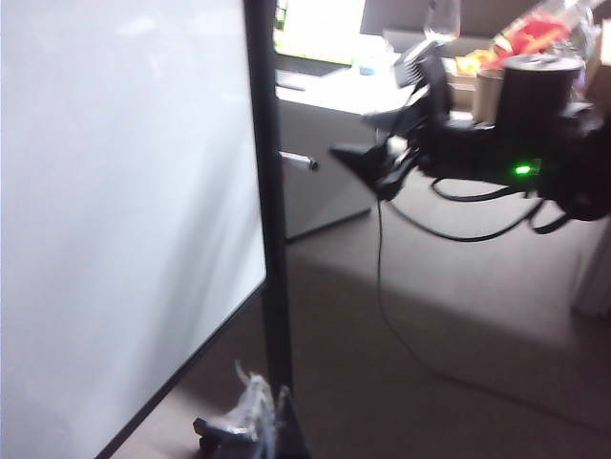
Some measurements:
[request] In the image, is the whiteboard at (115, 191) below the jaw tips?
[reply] no
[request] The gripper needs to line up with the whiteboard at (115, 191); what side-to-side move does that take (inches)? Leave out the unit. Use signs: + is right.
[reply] -6
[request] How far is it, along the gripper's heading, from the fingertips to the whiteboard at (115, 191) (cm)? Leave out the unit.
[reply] 26
